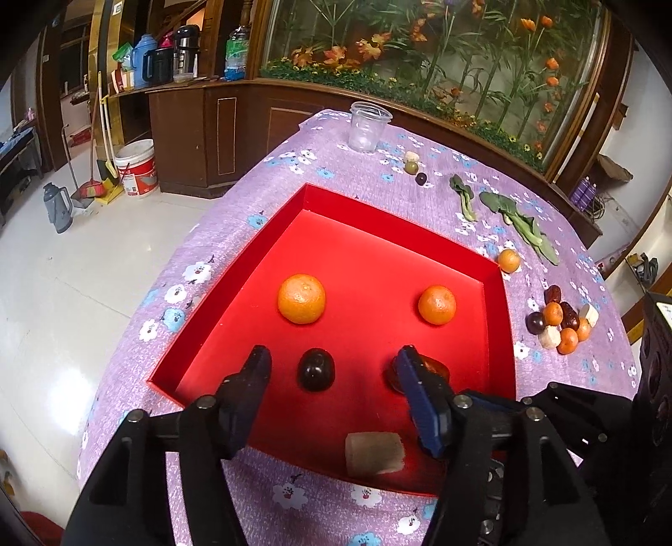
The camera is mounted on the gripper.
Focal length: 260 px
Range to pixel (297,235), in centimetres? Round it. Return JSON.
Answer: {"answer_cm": 25}
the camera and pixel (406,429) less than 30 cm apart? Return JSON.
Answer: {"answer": true}
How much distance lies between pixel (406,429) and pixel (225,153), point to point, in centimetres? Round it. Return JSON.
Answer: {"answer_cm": 156}
